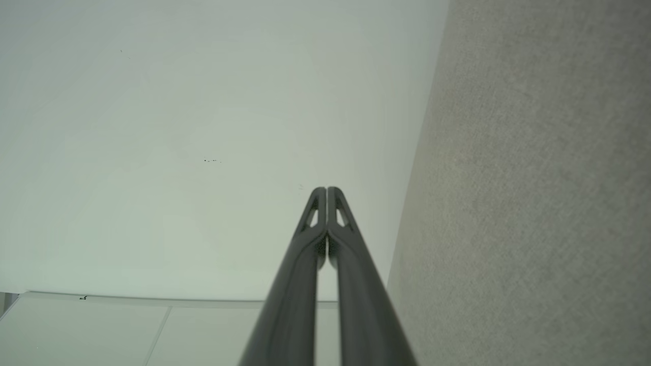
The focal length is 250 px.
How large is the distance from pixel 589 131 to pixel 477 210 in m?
0.096

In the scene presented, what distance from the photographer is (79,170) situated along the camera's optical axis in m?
0.670

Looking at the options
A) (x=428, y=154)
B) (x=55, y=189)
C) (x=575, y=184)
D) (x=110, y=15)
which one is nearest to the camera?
(x=575, y=184)

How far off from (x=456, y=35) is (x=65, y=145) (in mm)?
918

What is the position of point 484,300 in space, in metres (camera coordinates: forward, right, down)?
(0.194, 0.128, 0.097)

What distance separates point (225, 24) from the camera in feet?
1.640

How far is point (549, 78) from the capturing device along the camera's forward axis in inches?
5.45

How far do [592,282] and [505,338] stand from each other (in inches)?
3.32

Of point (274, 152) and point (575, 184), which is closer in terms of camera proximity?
point (575, 184)

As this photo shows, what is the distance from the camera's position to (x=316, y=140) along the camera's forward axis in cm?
63.4

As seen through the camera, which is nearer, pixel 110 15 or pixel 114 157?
pixel 110 15

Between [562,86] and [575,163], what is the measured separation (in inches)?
1.72

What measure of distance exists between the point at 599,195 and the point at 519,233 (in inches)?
2.17

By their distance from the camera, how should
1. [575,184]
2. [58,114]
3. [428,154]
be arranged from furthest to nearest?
[58,114] > [428,154] > [575,184]

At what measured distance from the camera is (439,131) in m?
0.262

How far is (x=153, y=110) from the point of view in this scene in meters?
0.588

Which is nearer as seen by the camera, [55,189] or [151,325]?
[55,189]

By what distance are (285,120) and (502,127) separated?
1.642 ft

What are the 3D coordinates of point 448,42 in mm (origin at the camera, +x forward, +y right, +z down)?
(252, 127, -143)

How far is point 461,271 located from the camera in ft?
0.738

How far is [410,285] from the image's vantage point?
34.3cm

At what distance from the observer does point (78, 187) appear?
2.298 ft

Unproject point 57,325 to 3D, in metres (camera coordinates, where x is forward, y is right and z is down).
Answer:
(0.801, -0.948, 0.514)
